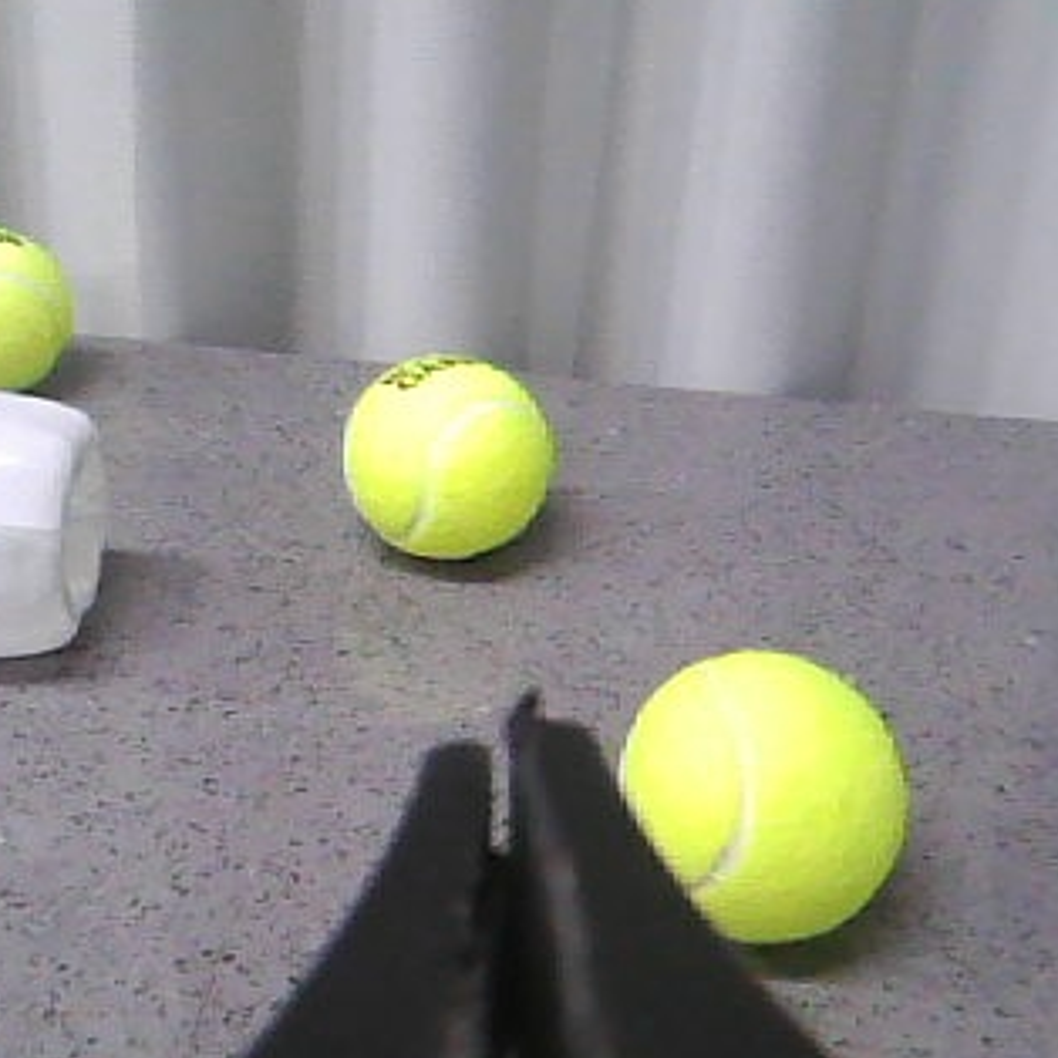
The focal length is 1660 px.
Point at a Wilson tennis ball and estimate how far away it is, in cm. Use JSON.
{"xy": [766, 786], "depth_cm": 36.8}
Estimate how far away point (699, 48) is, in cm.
65.1
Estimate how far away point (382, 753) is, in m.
0.455
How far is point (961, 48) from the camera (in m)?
0.657
